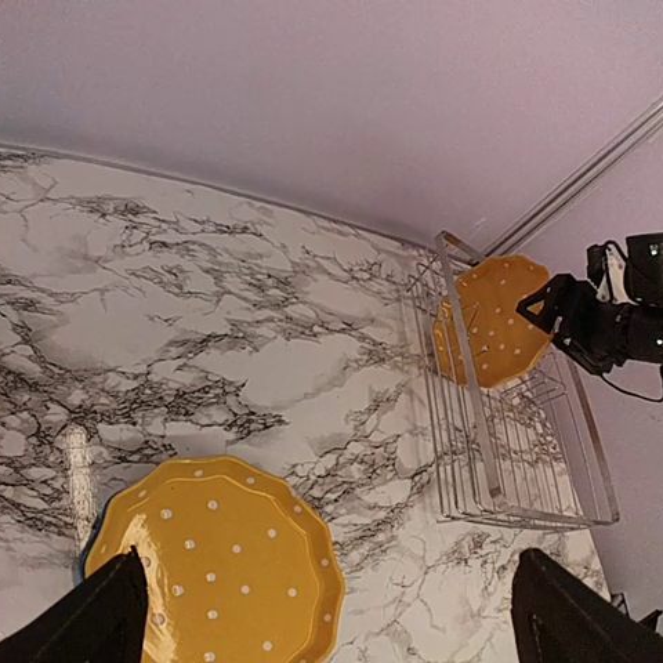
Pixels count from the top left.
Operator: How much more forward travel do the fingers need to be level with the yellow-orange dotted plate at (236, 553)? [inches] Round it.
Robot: Approximately 6 in
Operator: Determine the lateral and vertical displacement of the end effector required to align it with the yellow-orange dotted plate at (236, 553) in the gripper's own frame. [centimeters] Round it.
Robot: Left 7 cm / down 19 cm
